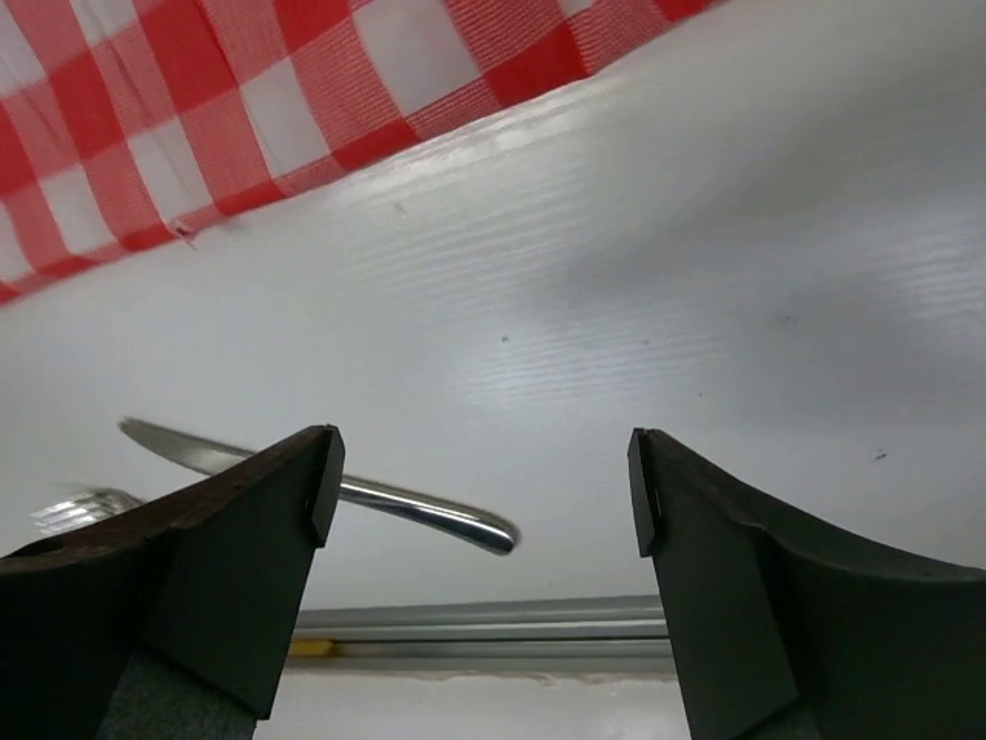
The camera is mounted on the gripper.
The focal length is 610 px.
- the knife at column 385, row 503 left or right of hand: Left
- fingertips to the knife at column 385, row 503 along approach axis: 6 centimetres
